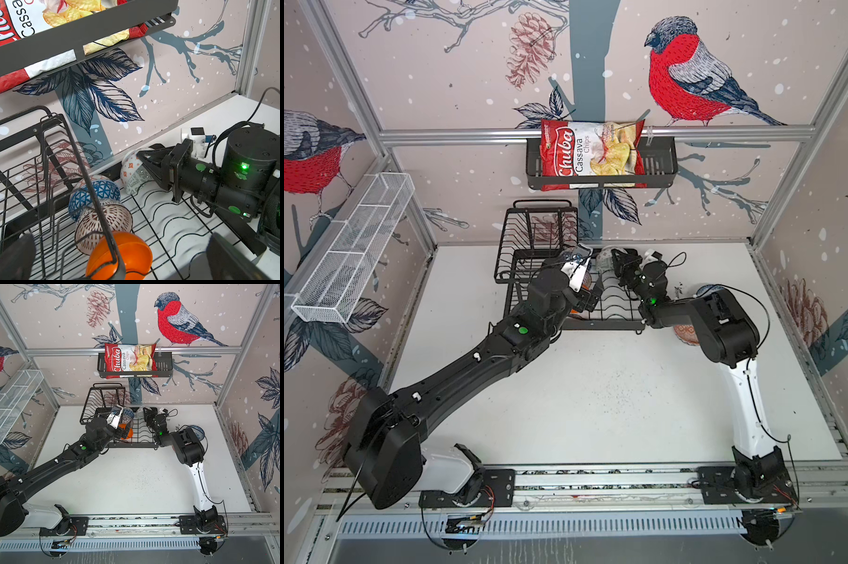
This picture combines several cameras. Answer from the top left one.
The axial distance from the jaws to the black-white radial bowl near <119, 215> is 17.7 cm.
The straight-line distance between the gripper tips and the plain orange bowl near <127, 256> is 24.4 cm.
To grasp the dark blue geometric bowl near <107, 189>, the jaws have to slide left.
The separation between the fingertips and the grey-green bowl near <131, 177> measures 33.3 cm.
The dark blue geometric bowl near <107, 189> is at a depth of 36.9 cm.
